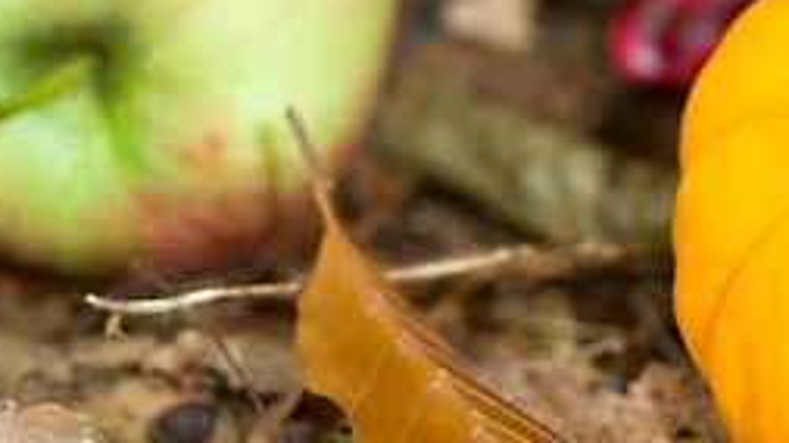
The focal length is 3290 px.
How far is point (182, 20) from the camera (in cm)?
42.1
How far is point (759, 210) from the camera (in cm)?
37.0
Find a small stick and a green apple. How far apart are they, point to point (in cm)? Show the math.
Small stick: at (397, 272), depth ≈ 41.8 cm
Green apple: at (120, 4), depth ≈ 41.9 cm
Difference across the image ≈ 4.9 cm
Depth difference = 41.9 - 41.8 = 0.1 cm
Distance = sqrt(difference across the image^2 + depth difference^2) = sqrt(4.9^2 + 0.1^2) = 4.9 cm
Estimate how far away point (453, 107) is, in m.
0.48
